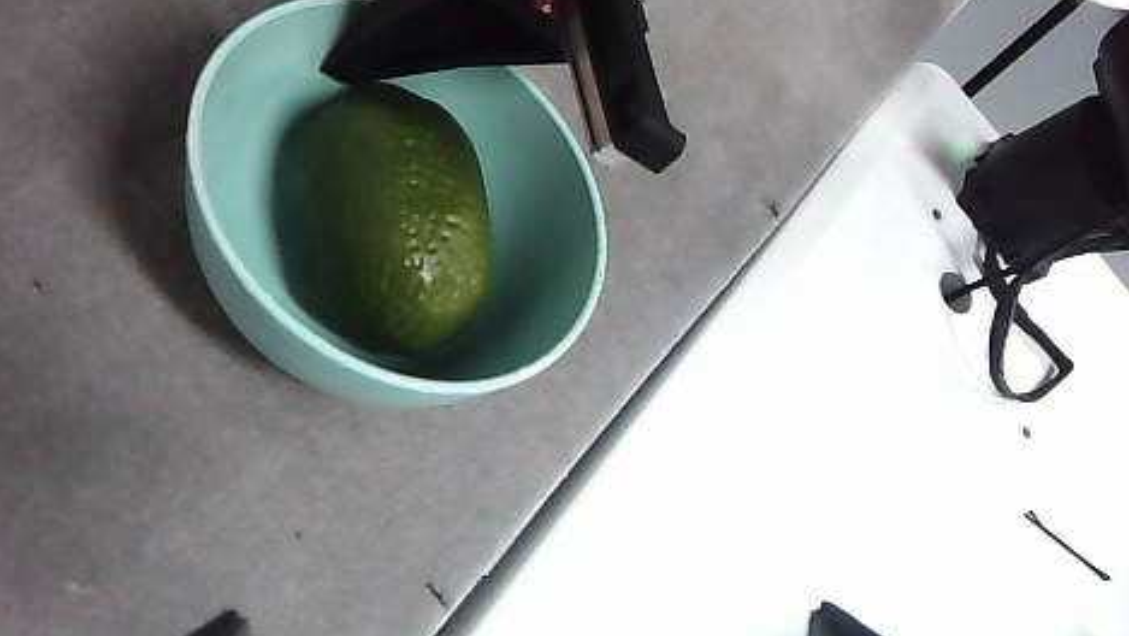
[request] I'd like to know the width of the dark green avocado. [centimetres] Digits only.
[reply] 5.2
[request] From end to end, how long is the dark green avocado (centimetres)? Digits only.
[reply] 7.8
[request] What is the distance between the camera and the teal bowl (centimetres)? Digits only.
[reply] 26.7
